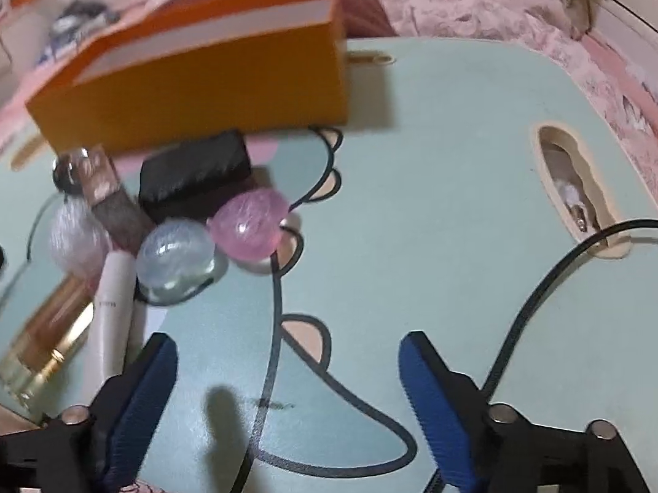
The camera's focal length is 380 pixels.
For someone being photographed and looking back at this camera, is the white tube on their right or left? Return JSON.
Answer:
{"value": "right"}
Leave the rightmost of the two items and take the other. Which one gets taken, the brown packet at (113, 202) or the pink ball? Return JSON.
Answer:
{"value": "the brown packet"}
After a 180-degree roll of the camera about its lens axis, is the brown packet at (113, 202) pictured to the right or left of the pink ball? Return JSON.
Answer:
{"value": "right"}
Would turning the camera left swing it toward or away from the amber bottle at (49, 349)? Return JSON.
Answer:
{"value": "toward"}
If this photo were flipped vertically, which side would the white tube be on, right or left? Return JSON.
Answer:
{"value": "left"}
